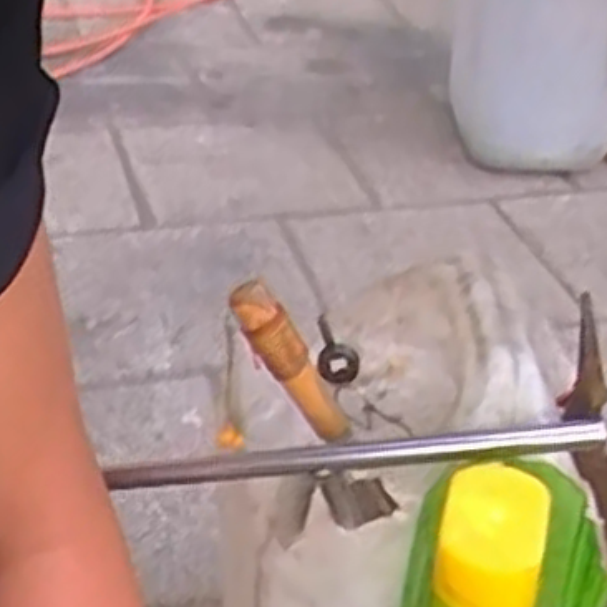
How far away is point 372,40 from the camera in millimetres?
1601

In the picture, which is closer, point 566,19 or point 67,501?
point 67,501

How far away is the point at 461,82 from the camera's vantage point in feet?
4.140

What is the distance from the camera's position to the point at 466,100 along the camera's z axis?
49.32 inches

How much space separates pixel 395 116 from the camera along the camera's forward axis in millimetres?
1310

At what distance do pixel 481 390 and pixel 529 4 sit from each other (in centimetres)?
83.5

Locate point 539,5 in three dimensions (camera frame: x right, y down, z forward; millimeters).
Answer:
(241, -303, 1112)

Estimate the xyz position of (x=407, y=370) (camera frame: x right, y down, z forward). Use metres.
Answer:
(0.044, 0.029, 0.464)

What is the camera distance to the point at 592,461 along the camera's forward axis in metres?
0.371

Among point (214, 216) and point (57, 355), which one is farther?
point (214, 216)

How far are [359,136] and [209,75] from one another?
0.252 meters

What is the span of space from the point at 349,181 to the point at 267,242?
17.3cm

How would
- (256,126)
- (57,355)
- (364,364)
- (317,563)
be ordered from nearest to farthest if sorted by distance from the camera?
(57,355)
(317,563)
(364,364)
(256,126)

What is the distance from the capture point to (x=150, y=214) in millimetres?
1133

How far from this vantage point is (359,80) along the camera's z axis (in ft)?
4.698

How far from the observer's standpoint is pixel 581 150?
1207 mm

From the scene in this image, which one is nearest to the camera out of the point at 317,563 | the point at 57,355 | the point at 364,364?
the point at 57,355

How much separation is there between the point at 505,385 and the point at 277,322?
8.3cm

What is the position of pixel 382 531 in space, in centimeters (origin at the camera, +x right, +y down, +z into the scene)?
(2.7, 8.0, 37.6)

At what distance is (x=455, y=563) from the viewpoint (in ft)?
0.976

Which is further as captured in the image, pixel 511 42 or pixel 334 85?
pixel 334 85

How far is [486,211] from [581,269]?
0.517ft

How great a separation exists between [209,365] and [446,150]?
1.676 ft
